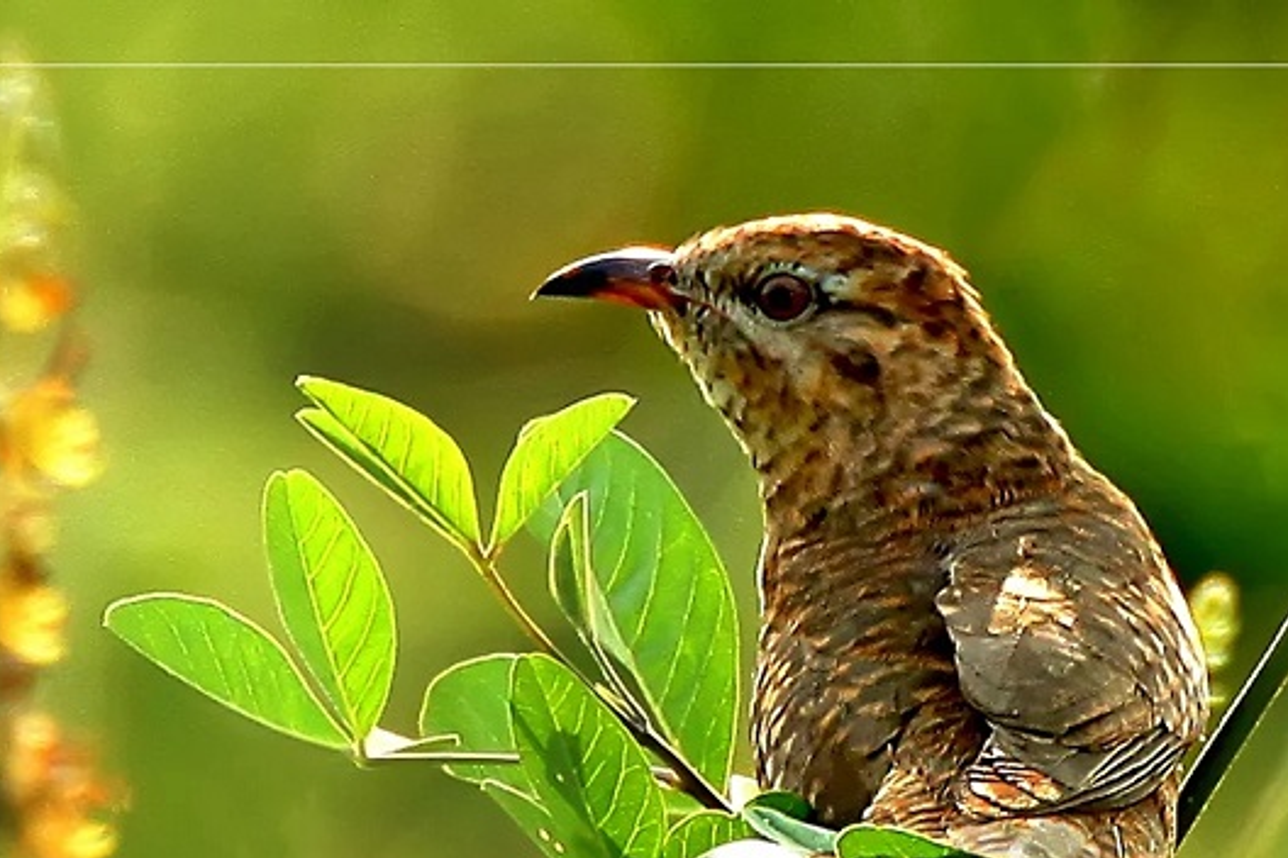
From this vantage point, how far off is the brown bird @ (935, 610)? 546 mm.
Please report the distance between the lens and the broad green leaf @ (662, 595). 528 mm.
